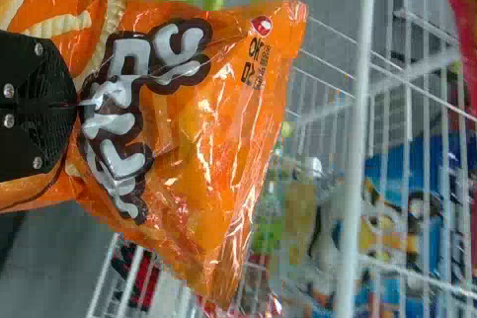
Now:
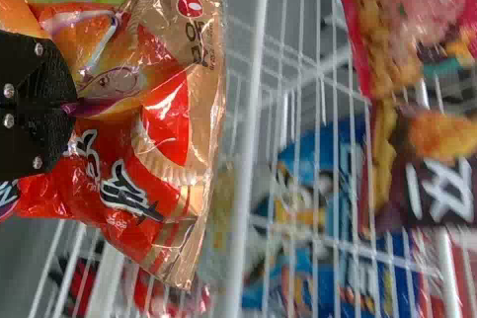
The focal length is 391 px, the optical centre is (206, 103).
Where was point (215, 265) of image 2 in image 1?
[292, 281]
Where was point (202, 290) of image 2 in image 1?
[272, 301]
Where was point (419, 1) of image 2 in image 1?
out of view
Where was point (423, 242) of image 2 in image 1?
out of view
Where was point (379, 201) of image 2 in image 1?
out of view
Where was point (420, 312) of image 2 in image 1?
out of view
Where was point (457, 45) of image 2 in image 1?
out of view
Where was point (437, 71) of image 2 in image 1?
out of view
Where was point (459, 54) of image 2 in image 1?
out of view
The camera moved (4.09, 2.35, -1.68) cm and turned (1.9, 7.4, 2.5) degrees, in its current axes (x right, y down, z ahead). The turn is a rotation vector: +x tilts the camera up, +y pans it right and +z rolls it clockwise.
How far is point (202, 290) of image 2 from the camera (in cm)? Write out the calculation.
In image 1: (272, 301)
Lens distortion: small
With the camera's turn undone = (272, 301) rotated by (-1.9, -7.4, -2.5) degrees = (230, 312)
Disparity in x = 230 - 202 = 28 px
Pixels from centre = 230 - 206 = 24 px
Depth = (focal length × move right - pixels from centre × move ahead) / disparity = (391 × 4.09 - 24 × (-1.68)) / 28 = (1599.19 - (-40.32)) / 28 = 1639.51 / 28 = 58.6 cm
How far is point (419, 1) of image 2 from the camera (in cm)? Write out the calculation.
In image 1: out of view, so can't triangulate
Depth by eye ≈ 40.0 cm
